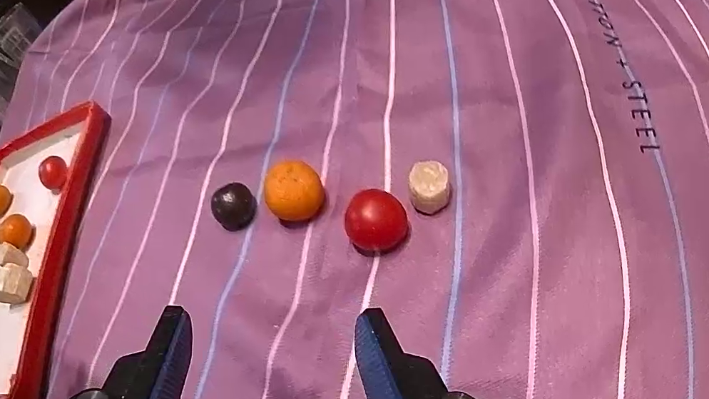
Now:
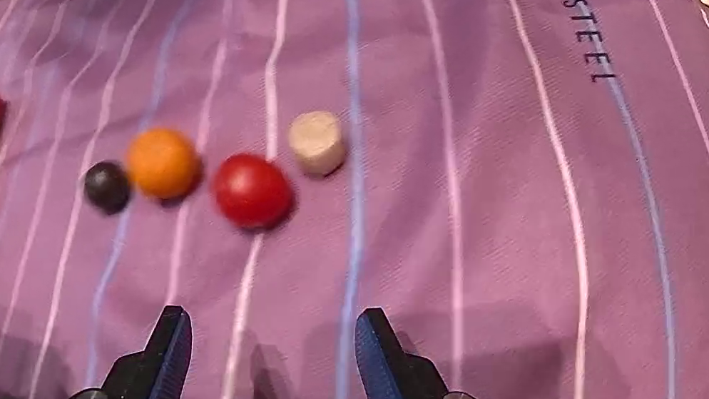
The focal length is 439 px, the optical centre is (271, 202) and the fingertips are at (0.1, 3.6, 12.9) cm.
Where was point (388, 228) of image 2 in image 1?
[482, 259]
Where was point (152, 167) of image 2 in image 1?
[288, 194]
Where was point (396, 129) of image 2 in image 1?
[490, 181]
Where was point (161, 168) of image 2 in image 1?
[296, 195]
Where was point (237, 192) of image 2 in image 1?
[367, 220]
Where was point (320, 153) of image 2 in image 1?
[433, 195]
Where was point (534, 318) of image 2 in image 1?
[587, 340]
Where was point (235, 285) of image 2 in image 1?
[356, 299]
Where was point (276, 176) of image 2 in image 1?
[399, 210]
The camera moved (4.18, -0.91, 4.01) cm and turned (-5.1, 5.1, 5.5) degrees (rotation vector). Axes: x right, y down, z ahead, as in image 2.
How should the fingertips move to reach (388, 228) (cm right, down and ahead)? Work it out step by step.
Match in image 1: (482, 259)
Lens distortion: too large to triangulate
Depth by eye ≈ 16.7 cm
Right of the camera = (x - centre x) × depth / focal length = (388 - 271) × 16.7 / 439 = 4.5 cm
Down from the camera = (y - centre y) × depth / focal length = (228 - 202) × 16.7 / 439 = 1.0 cm
Offset = (right, down, depth) - fingertips = (4.5, 1.0, 16.7) - (0.1, 3.6, 12.9) = (4.4, -2.6, 3.8) cm
If I closed now, would that point be between the fingertips? no
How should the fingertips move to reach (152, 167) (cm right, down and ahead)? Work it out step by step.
Match in image 1: (288, 194)
Lens distortion: small
Without the rotation = (288, 194) rotated by (5.1, -5.1, -5.5) degrees = (246, 155)
Parallax in x = 246 - 152 = 94 px
Pixels from centre = 246 - 271 = -25 px
Depth = (focal length × move right - pixels from centre × move ahead) / parallax = (439 × 4.18 - (-25) × 4.01) / 94 = (1835.02 - (-100.25)) / 94 = 1935.27 / 94 = 20.6 cm
Right of the camera = (x - centre x) × depth / focal length = (152 - 271) × 20.6 / 439 = -5.6 cm
Down from the camera = (y - centre y) × depth / focal length = (167 - 202) × 20.6 / 439 = -1.6 cm
Offset = (right, down, depth) - fingertips = (-5.6, -1.6, 20.6) - (0.1, 3.6, 12.9) = (-5.7, -5.2, 7.7) cm
If I closed now, would that point be between the fingertips? no
